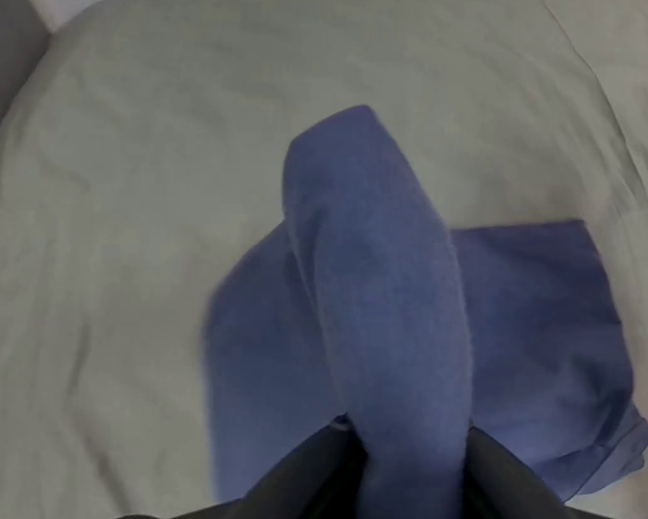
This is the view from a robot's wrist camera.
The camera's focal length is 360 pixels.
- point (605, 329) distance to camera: 181 millimetres
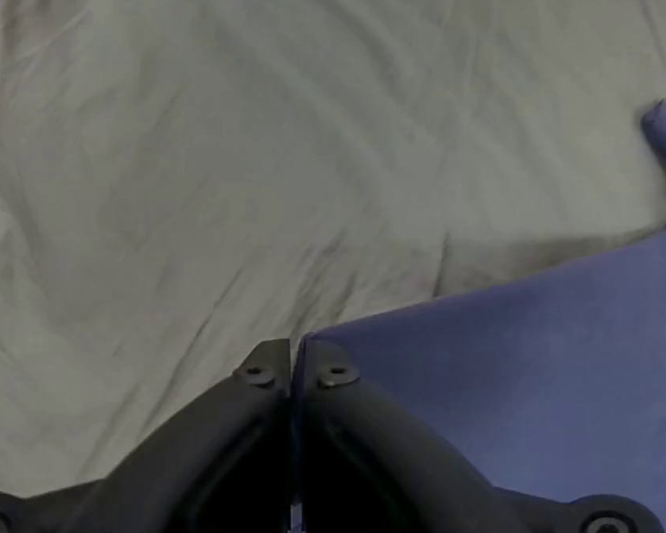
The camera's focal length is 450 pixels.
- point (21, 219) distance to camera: 206 millimetres
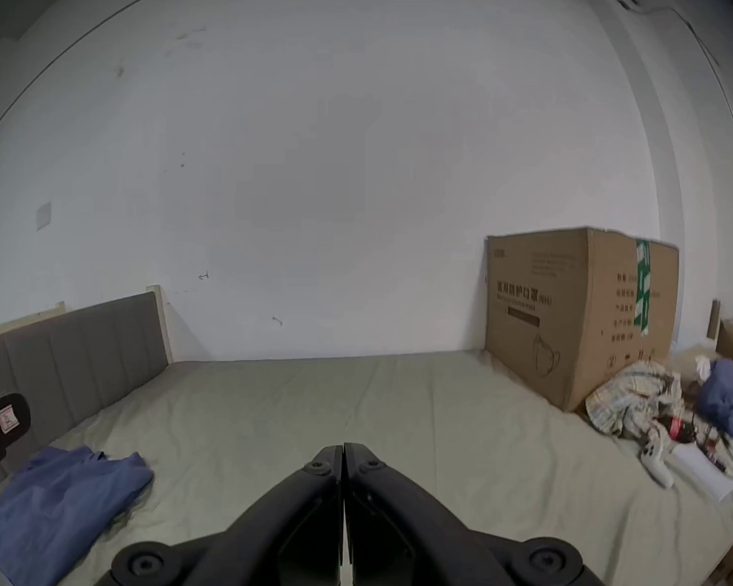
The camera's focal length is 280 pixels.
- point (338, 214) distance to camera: 1128 millimetres
